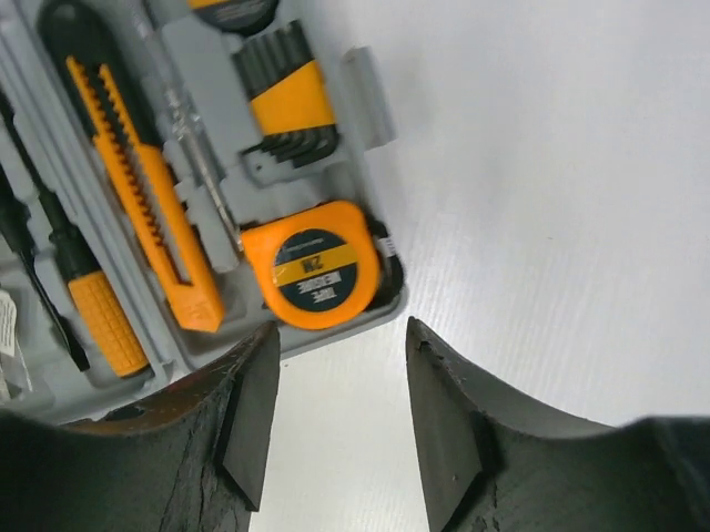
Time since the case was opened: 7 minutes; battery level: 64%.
Find the real distance, not the image one, between the orange utility knife at pixel (145, 188) and the round tape measure at pixel (313, 267). Use m. Leave out the unit.
=> 0.085
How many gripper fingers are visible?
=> Two.
What depth would a depth sensor at the camera report for the round tape measure at pixel (313, 267)? Use m. Leave out the unit.
=> 0.205
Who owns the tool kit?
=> The photo can't tell me who owns it.
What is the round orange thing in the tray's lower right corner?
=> It is a tape measure.
How much distance separates the camera from the orange utility knife at pixel (145, 188)? Use m. Leave out the unit.
=> 0.200
Which is the closer of the two, the spot at (156, 128) or the spot at (322, 353)?
=> spot at (156, 128)
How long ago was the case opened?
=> 7 minutes ago.
